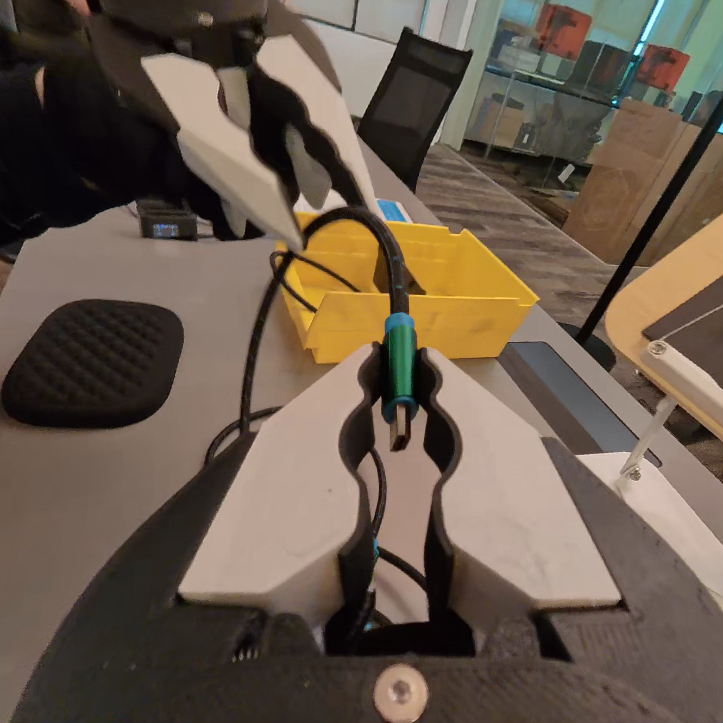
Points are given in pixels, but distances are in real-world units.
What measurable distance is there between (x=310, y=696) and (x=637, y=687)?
4.0cm

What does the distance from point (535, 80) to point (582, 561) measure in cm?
583.6

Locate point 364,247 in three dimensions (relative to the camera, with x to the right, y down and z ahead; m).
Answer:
(0.012, -0.162, 0.660)

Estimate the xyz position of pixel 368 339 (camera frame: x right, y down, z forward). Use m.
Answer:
(0.013, -0.022, 0.515)

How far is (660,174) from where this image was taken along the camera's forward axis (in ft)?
9.09

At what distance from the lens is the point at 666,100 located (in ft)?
15.01

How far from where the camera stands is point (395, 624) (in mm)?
299

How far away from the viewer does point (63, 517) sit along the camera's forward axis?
33.2 cm

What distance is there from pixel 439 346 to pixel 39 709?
1.740 ft

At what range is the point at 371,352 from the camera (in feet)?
0.41

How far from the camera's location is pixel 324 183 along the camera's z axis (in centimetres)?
23.0

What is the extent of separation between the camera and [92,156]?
29.2 cm

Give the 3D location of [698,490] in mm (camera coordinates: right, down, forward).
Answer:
(398, 152, 465)

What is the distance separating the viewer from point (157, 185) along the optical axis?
0.29 m

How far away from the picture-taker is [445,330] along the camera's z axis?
21.14 inches
